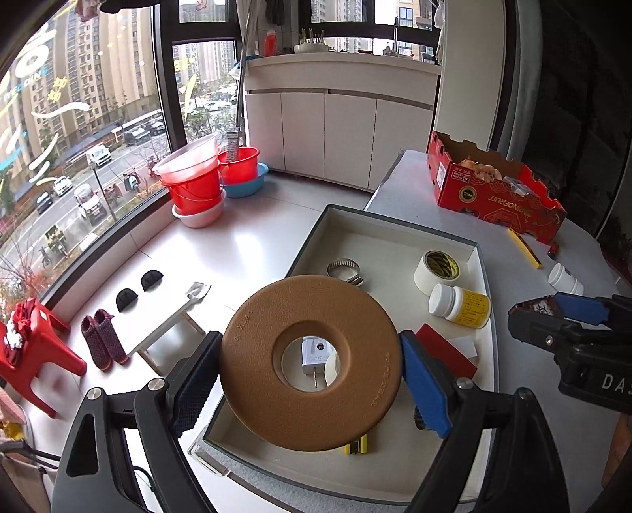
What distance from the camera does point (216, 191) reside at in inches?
46.41

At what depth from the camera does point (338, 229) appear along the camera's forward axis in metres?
0.31

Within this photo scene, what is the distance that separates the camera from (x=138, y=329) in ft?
1.90

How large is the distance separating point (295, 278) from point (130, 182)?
140.9cm

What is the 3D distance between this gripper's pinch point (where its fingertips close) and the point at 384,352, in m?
0.05

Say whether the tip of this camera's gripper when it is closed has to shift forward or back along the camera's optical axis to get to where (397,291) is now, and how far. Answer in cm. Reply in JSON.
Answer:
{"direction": "forward", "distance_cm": 11.1}

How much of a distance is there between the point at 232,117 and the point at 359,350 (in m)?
1.66

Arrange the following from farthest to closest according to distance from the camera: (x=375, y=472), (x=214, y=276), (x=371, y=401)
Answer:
(x=214, y=276) → (x=375, y=472) → (x=371, y=401)

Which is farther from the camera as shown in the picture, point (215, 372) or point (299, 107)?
point (299, 107)

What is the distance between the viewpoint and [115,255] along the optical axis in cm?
98.6

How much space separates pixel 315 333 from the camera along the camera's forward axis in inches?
4.46

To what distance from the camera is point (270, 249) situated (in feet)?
3.58

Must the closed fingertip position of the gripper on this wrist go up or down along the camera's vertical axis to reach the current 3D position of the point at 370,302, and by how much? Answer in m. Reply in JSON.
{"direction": "up", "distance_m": 0.020}

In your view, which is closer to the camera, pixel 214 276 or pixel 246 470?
pixel 246 470

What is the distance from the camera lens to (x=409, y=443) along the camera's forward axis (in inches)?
5.52

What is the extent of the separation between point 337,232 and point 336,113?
1104 millimetres

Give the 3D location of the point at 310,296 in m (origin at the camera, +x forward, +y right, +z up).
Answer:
(0.115, 0.000, -0.013)

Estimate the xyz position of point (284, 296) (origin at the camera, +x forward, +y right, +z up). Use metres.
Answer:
(0.115, -0.012, -0.013)

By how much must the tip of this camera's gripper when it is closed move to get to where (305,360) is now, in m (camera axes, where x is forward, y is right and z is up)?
(0.044, -0.004, -0.034)

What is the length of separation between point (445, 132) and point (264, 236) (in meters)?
0.97

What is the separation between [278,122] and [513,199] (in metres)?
1.36

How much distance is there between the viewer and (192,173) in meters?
0.99

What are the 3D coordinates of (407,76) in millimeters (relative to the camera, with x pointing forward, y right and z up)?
(783, 444, 884)

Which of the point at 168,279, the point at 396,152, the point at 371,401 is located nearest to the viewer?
the point at 371,401

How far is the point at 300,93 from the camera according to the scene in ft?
3.55

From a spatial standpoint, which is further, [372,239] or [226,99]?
[226,99]

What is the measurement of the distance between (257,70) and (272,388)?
5.238ft
